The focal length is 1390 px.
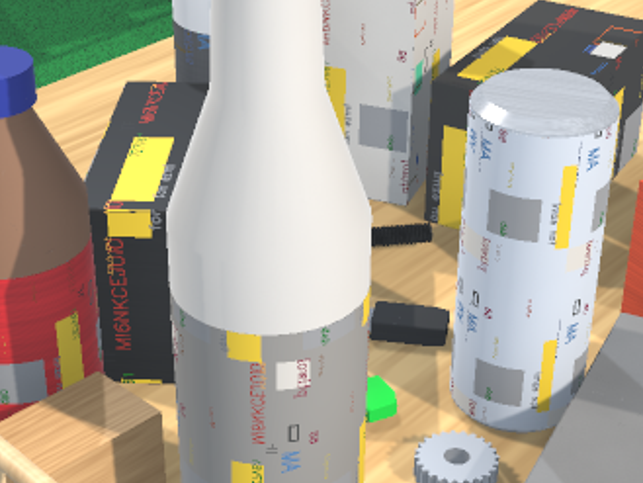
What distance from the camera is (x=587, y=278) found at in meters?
0.509

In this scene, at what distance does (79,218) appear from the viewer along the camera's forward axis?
466 millimetres

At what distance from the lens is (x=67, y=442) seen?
0.449 meters

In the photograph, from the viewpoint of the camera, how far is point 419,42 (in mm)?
665

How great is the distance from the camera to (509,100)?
1.594 feet

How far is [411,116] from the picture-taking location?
67.7 cm

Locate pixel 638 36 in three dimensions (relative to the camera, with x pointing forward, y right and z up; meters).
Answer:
(0.701, 0.160, 0.103)

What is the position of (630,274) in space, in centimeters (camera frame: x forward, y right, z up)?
(58.8, 13.1, -1.4)

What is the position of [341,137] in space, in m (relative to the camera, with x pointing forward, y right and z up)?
(0.390, 0.005, 0.029)

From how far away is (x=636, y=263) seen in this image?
58.2cm

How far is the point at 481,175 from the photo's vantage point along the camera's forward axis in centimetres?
49.2

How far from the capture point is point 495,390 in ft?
1.730
